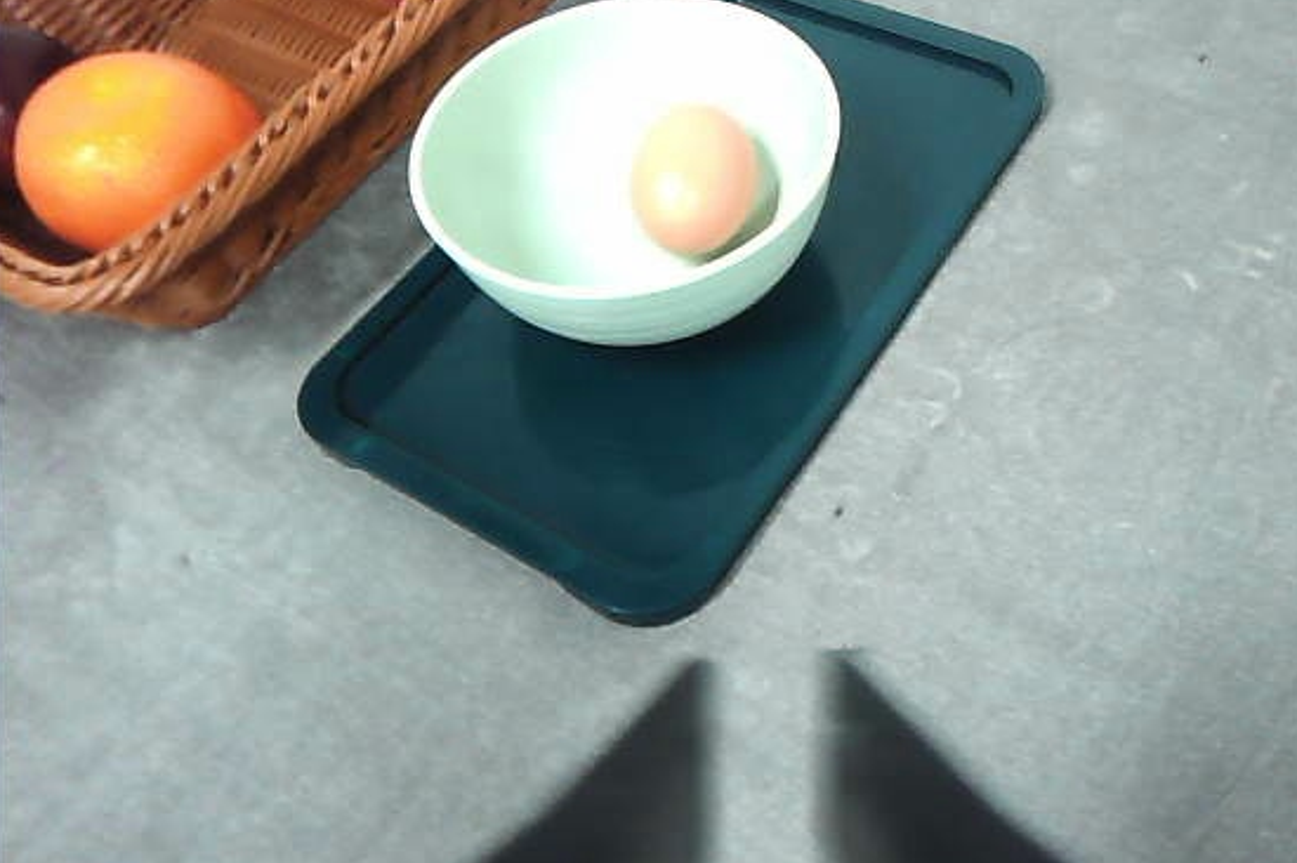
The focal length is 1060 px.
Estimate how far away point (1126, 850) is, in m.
0.27
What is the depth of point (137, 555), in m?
0.34
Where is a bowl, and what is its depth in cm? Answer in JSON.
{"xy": [527, 140], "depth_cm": 37.0}
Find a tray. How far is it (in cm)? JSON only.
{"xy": [621, 470], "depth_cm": 33.5}
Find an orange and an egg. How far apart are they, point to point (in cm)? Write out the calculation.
Orange: pixel (123, 130), depth ≈ 34.8 cm
Egg: pixel (694, 178), depth ≈ 35.0 cm
Offset across the image ≈ 18.5 cm
Depth offset = 35.0 − 34.8 = 0.2 cm
Distance = √(offset across the image² + depth offset²) = √(18.5² + 0.2²) = 18.5 cm
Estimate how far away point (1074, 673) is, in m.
0.29
